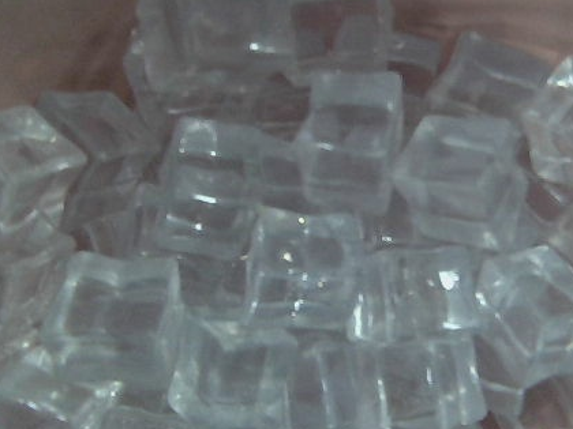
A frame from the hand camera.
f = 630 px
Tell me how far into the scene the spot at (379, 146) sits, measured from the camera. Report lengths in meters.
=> about 0.135 metres
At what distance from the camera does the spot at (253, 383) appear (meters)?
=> about 0.152 metres
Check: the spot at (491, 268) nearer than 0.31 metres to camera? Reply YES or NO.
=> YES
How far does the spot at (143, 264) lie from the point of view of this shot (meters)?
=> about 0.141 metres
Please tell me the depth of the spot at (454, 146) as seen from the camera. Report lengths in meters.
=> about 0.136 metres
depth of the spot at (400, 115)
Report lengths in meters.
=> about 0.136 metres
